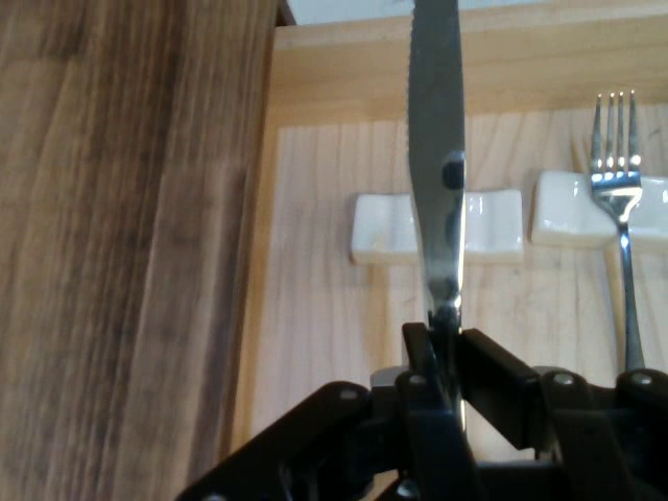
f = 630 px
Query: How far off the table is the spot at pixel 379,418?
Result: approximately 14.7 cm
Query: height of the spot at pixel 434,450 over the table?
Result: approximately 17.1 cm
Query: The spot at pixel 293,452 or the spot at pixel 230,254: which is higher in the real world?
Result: the spot at pixel 293,452
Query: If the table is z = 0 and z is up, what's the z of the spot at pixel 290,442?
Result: approximately 16.6 cm
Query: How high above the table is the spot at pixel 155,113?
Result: approximately 0.0 cm
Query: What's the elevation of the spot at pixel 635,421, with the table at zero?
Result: approximately 13.4 cm
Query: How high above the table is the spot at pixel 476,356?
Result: approximately 11.6 cm
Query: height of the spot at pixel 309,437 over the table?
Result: approximately 16.4 cm
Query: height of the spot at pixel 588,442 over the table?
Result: approximately 16.7 cm
